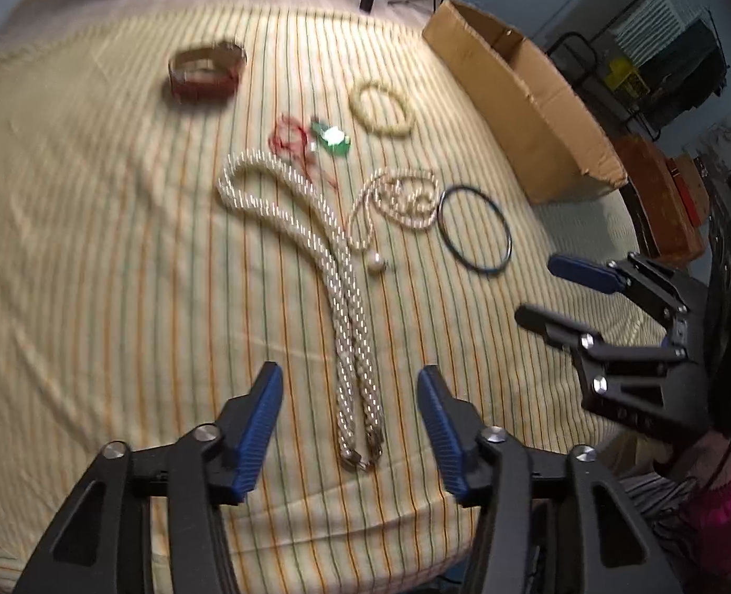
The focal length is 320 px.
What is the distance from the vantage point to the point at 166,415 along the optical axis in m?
0.12

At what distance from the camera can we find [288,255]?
166mm

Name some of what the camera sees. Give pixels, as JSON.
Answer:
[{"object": "thick twisted pearl necklace", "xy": [325, 263]}]

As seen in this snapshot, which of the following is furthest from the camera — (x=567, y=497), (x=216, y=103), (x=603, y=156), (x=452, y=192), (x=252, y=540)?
(x=603, y=156)

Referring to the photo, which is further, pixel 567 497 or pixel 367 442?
pixel 367 442

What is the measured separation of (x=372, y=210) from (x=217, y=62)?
17.2 cm

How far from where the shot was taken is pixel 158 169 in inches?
5.79

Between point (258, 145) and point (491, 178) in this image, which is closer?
point (258, 145)

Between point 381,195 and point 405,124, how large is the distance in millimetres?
75

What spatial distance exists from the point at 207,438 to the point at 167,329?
8.5 centimetres

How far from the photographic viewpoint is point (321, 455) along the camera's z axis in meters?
0.15

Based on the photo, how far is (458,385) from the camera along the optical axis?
18.5cm

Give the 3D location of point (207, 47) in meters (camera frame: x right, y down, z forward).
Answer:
(-0.116, -0.189, 0.167)

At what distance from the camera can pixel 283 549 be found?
123mm

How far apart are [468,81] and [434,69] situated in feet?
0.13

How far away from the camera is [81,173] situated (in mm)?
125

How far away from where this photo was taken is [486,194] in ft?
0.79

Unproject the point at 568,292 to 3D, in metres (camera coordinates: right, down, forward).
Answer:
(0.184, -0.003, 0.251)
